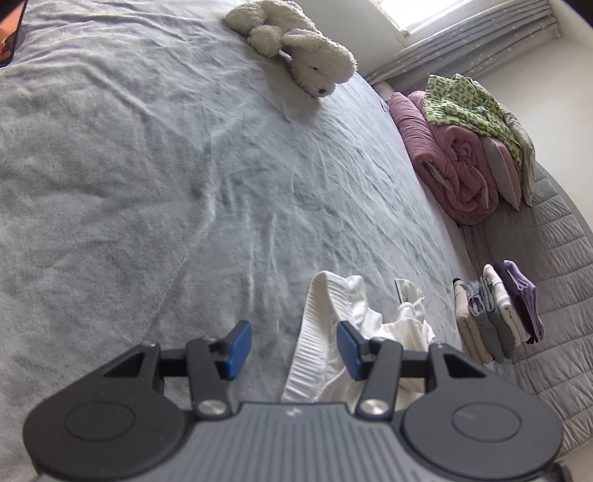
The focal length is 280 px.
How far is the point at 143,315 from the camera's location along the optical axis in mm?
123

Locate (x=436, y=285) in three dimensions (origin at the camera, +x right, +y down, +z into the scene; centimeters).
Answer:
(29.3, 5.0, 51.2)

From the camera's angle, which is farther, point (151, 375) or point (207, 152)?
point (207, 152)

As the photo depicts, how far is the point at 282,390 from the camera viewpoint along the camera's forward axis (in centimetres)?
16.3

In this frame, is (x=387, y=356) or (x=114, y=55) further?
(x=114, y=55)

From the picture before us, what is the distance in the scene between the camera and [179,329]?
0.136 metres

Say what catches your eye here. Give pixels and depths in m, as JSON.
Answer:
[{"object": "plush toy", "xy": [297, 48], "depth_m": 0.391}, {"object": "grey bedspread", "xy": [148, 185], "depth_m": 0.152}]

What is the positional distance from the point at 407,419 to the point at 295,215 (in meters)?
0.215

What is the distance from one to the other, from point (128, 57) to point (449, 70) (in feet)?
8.473

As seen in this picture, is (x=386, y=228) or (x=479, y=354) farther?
(x=479, y=354)

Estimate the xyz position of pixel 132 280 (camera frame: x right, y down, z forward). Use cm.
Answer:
(-8.3, 1.0, 12.6)

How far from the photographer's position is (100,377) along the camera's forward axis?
6.3cm

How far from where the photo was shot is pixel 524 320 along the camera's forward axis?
473mm

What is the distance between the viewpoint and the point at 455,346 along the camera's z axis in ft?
1.543

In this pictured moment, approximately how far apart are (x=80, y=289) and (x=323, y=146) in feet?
1.170

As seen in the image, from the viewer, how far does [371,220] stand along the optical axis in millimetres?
389

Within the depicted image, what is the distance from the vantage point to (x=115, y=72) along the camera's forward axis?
0.153m

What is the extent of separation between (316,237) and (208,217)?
4.58 inches
